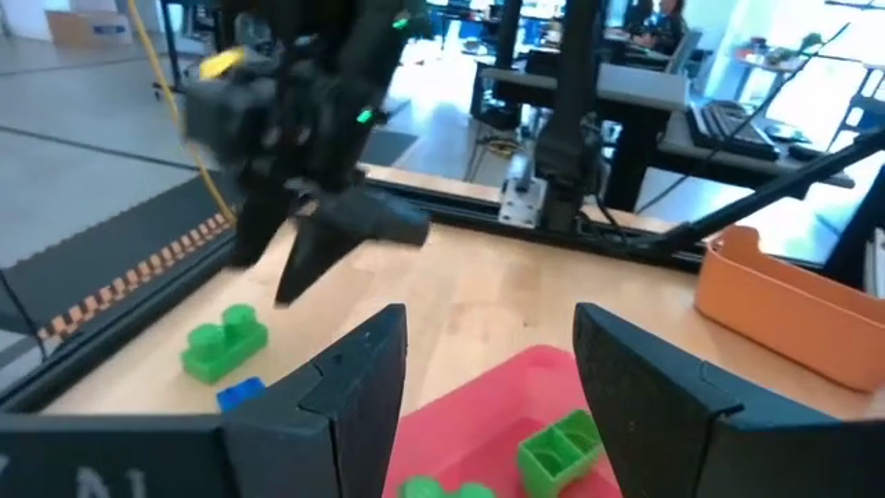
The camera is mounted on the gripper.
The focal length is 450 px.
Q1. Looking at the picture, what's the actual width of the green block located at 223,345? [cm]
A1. 4.3 centimeters or so.

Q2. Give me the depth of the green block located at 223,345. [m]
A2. Somewhere near 0.361 meters.

